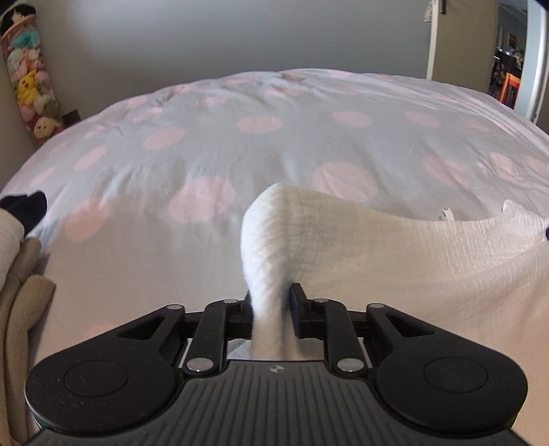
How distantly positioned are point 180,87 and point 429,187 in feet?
2.174

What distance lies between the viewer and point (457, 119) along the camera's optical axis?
402 mm

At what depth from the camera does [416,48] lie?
3.602ft

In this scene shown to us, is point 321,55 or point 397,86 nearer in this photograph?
point 397,86

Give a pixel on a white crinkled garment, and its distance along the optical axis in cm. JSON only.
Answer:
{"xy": [395, 257], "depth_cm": 17.9}

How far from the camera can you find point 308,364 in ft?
0.201

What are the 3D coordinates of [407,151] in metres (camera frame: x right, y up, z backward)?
(0.178, 0.106, -0.305)

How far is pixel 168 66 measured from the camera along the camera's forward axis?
3.731ft

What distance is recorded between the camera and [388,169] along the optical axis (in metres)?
0.277

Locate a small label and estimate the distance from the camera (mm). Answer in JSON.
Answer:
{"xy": [444, 213], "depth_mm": 215}

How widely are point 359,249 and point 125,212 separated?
235mm

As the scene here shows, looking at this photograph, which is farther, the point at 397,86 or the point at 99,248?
the point at 397,86

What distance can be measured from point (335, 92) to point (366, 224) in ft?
1.368

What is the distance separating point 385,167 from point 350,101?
240 millimetres

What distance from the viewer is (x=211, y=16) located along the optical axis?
981 millimetres

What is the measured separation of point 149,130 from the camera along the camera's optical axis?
0.395 meters

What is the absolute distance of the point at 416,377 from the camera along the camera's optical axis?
1.95 inches

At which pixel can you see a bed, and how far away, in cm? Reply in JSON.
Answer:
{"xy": [257, 137], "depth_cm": 33.5}

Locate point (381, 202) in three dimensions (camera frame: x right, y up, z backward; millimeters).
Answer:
(103, 26, -237)

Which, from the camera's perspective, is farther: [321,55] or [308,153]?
[321,55]
